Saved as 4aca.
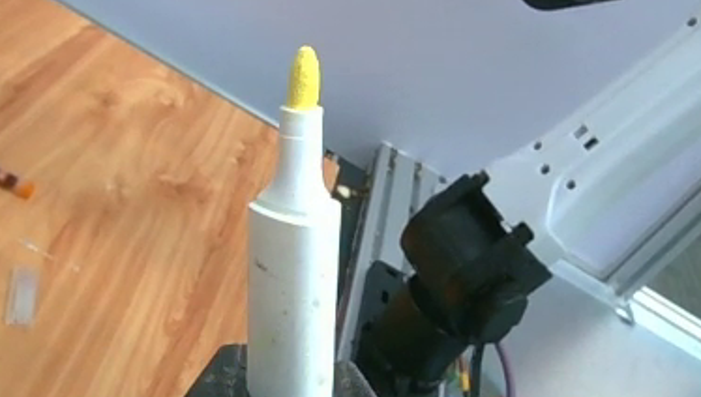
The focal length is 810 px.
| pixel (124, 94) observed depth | 671 millimeters |
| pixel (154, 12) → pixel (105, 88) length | 178 millimeters |
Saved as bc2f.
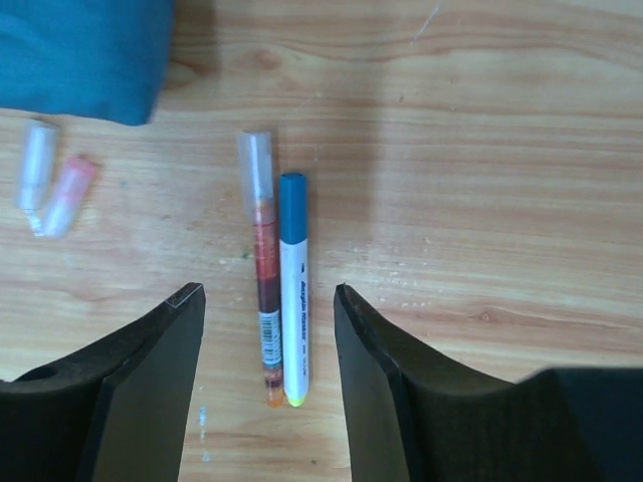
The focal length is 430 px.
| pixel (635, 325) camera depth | 224 millimeters |
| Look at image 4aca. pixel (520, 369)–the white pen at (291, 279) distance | 607 millimeters |
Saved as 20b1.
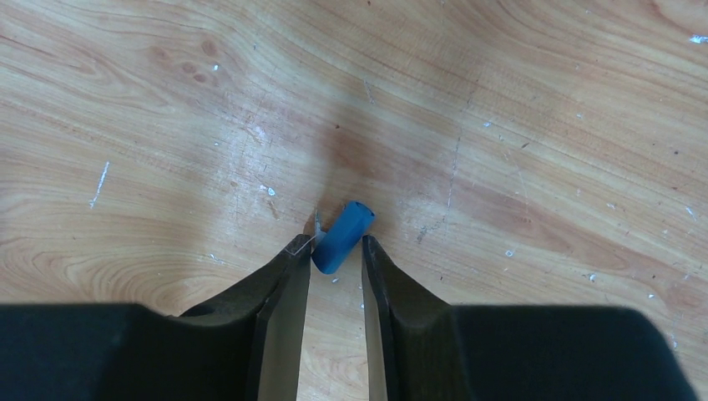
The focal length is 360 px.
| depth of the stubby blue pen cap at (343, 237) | 145 millimeters |
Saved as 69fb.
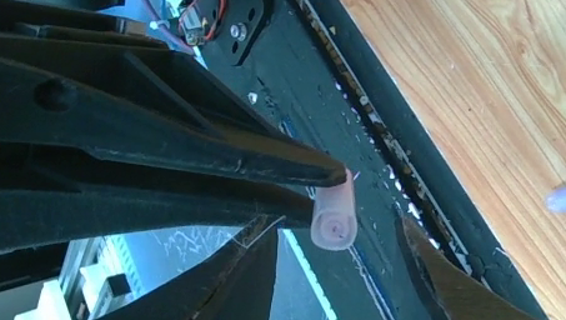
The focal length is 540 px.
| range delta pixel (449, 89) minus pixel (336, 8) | -71 millimeters |
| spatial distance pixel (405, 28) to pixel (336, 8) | 67 millimeters |
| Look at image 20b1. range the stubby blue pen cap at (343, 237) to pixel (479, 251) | 59 millimeters |
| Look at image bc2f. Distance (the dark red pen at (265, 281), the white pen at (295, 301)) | 17 millimeters |
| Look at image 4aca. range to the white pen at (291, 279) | 104 millimeters |
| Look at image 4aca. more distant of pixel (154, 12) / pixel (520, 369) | Pixel (154, 12) |
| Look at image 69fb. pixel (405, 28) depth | 300 millimeters |
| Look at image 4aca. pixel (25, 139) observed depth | 561 millimeters |
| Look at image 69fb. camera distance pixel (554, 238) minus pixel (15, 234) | 96 millimeters |
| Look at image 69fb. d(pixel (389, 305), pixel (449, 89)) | 147 millimeters |
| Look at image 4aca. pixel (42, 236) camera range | 499 millimeters |
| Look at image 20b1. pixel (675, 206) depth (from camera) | 147 millimeters |
